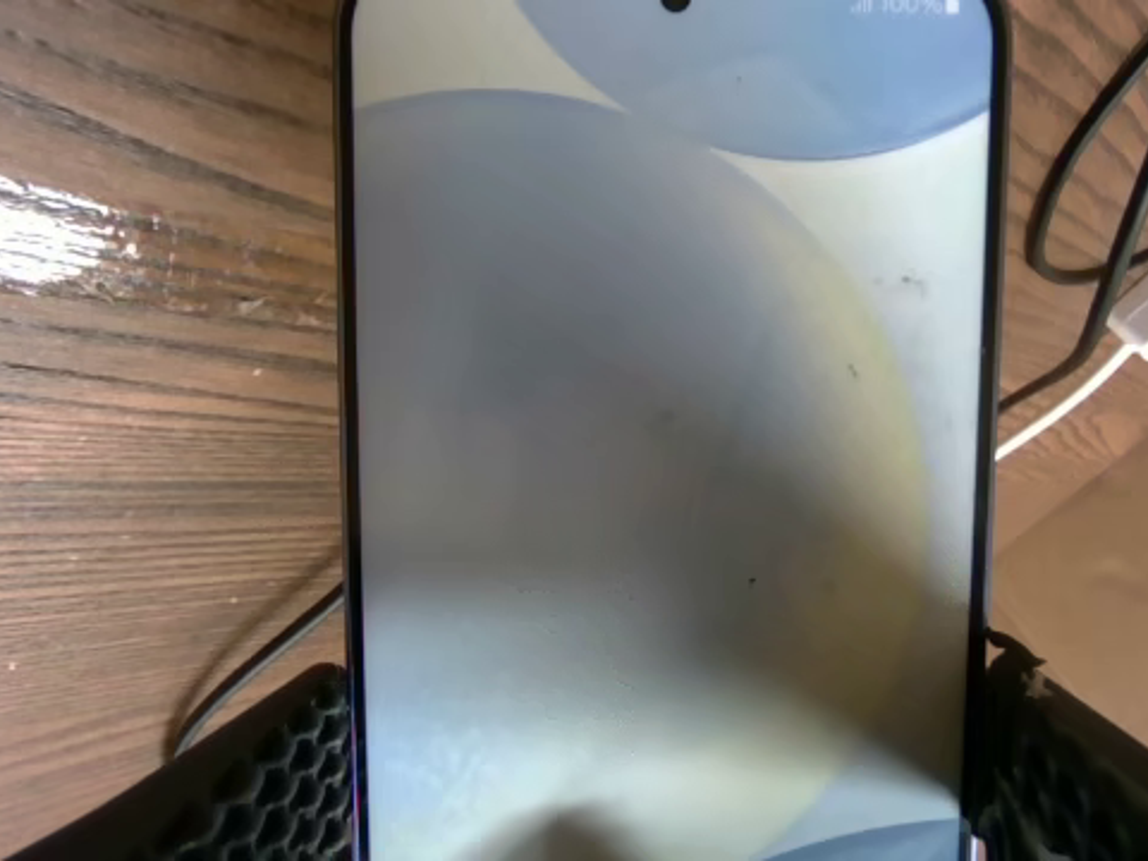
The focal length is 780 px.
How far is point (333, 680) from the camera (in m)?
0.086
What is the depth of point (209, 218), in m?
0.111
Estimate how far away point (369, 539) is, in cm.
8.5
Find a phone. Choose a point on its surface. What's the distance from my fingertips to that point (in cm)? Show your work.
Where the fingertips would meet: at (627, 707), depth ≈ 9.5 cm
Phone: at (668, 182), depth ≈ 7.9 cm
Forward = object depth - fingertip depth = 7.9 - 9.5 = -1.6 cm
Right of the fingertips ≈ 0.4 cm
Down from the fingertips ≈ -5.9 cm
Total distance = sqrt(forward^2 + right^2 + down^2) = sqrt((-1.6)^2 + 0.4^2 + (-5.9)^2) = 6.1 cm
